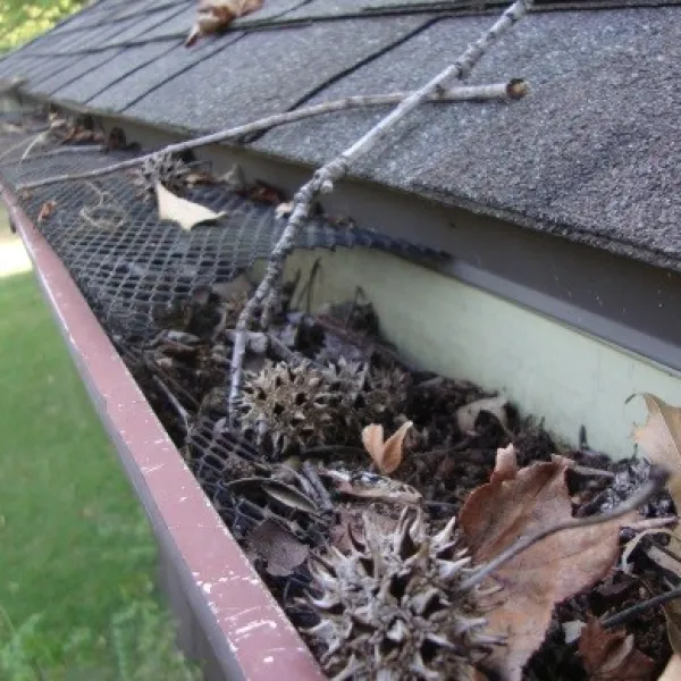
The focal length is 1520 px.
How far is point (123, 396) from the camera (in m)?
0.382
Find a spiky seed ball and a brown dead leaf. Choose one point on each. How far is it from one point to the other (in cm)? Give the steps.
Spiky seed ball: pixel (398, 606), depth: about 27.4 cm
Brown dead leaf: pixel (535, 563), depth: about 29.4 cm
Difference in the image plane: about 2.8 cm
Depth difference = 29.4 - 27.4 = 2.0 cm
Distance = sqrt(difference in the image plane^2 + depth difference^2) = sqrt(2.8^2 + 2.0^2) = 3.4 cm
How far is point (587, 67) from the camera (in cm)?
37.0
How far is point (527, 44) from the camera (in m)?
0.412
